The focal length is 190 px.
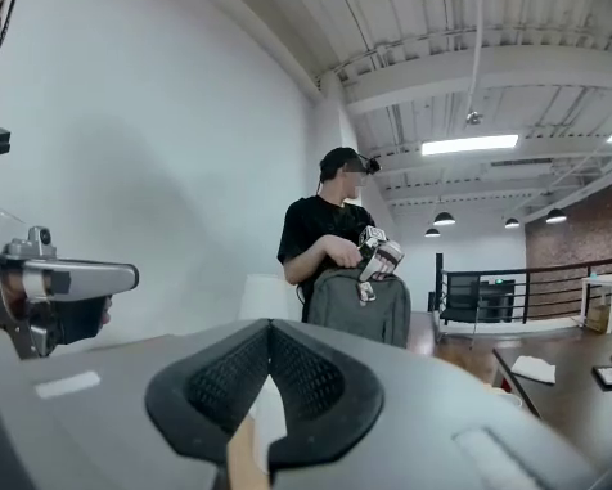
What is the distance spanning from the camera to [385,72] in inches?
56.36

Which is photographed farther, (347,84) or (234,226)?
(347,84)

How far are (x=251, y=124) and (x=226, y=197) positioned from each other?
1.505ft

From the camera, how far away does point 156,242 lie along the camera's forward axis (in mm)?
505

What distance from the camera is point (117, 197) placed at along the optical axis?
38.6 centimetres

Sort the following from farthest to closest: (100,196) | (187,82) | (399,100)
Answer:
(399,100) → (187,82) → (100,196)

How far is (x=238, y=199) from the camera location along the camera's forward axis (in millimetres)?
822

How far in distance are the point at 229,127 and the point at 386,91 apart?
61.38 inches

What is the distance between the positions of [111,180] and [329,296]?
2.416 ft

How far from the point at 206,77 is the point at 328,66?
149.5 centimetres

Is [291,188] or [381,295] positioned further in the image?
[291,188]

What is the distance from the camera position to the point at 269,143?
1.01 metres

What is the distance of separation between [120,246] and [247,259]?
542mm

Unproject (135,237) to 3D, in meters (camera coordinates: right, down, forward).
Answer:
(-0.508, -0.012, 0.444)

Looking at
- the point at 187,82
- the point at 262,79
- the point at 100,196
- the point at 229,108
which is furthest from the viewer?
the point at 262,79

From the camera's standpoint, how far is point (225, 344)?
0.08 metres

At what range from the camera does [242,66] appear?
78.8 centimetres

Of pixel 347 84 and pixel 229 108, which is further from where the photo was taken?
pixel 347 84

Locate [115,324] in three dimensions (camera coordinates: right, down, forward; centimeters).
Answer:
(-54.0, 25.4, 38.3)

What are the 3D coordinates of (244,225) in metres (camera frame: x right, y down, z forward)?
(-0.283, -0.088, 0.861)

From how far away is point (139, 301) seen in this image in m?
0.46

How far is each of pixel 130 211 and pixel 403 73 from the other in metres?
2.28

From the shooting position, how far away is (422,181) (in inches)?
168.04
